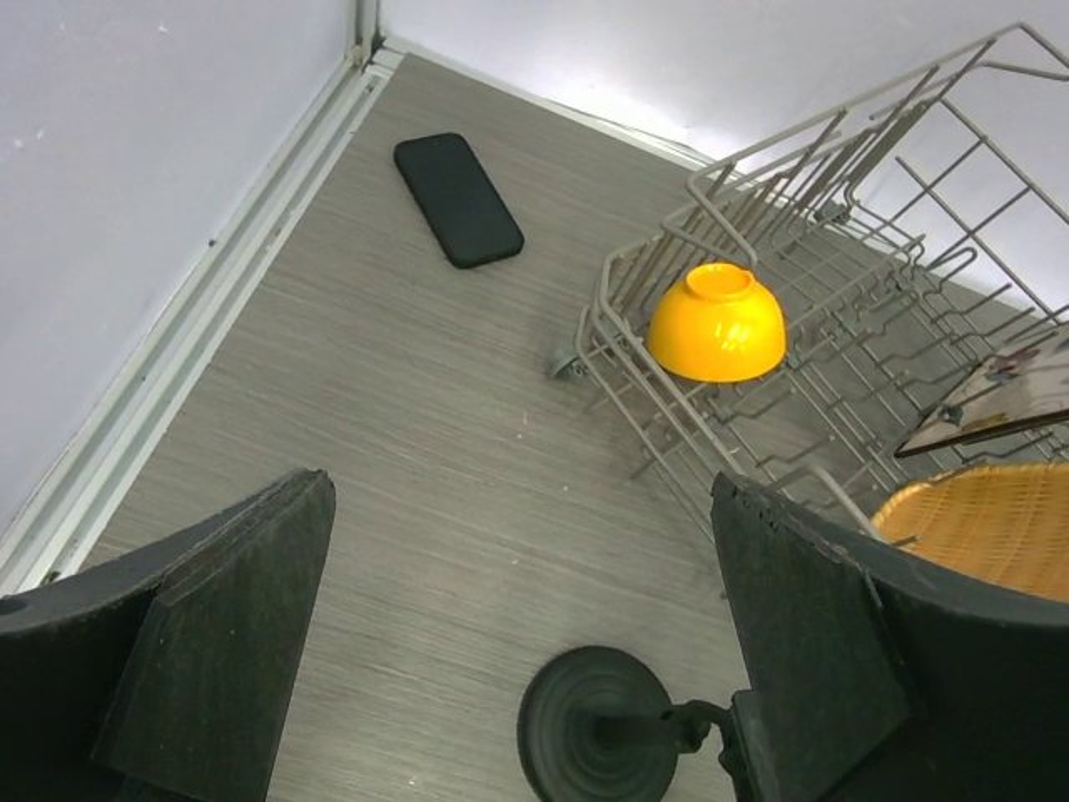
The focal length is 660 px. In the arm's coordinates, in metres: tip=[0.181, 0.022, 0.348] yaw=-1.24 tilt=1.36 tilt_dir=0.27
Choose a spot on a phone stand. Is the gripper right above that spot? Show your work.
Phone stand: pixel (593, 736)
Where the gripper would land: (407, 657)
Error right in the image ≈ 0.123 m
Error up in the image ≈ -0.049 m
Image right, in the arm's axes = (cos(yaw), sin(yaw)) = (cos(-1.24), sin(-1.24)) = (0.325, -0.946)
Image up, in the arm's axes = (-sin(yaw), cos(yaw)) = (0.946, 0.325)
Move = error right · image right + error up · image up = 0.123 · (0.325, -0.946) + (-0.049) · (0.946, 0.325) = (-0.006, -0.132) m
New position = tip + move = (0.181, 0.022) + (-0.006, -0.132) = (0.175, -0.110) m
Distance to move = √((-0.006)² + (-0.132)²) = 0.132 m
Lined up (within 0.02 m)? 0.132 ≥ 0.02, so no
